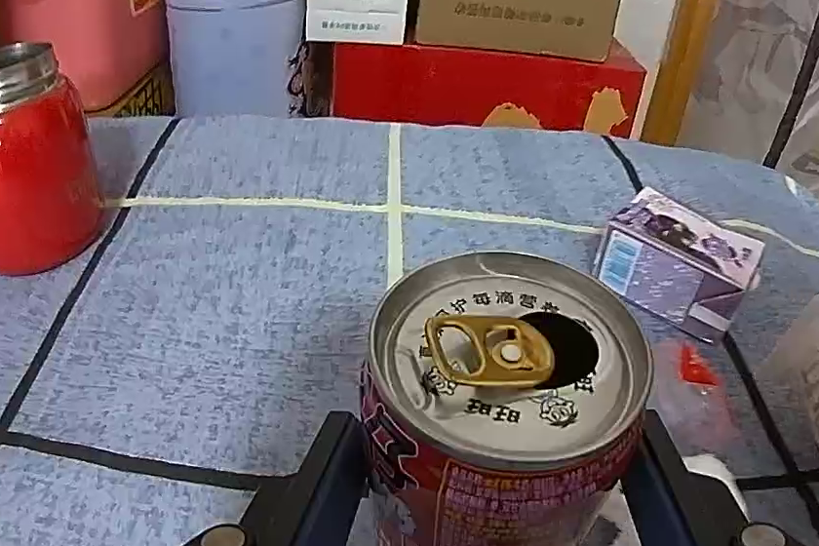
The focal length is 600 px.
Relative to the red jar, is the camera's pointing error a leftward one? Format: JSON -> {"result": "no"}
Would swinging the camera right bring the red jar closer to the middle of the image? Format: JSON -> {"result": "no"}
